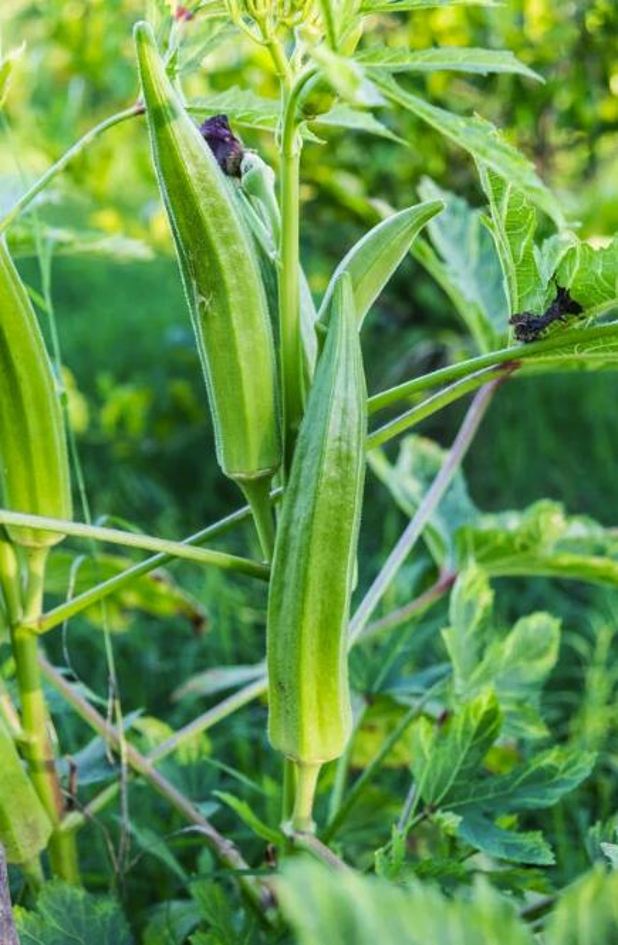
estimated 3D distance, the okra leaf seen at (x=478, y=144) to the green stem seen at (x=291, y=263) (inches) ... 2.7
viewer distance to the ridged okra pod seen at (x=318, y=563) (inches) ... 20.4
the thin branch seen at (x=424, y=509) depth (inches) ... 25.1
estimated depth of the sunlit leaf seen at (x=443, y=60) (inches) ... 19.4
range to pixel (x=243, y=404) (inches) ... 20.7
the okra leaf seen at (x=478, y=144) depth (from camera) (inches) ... 18.1
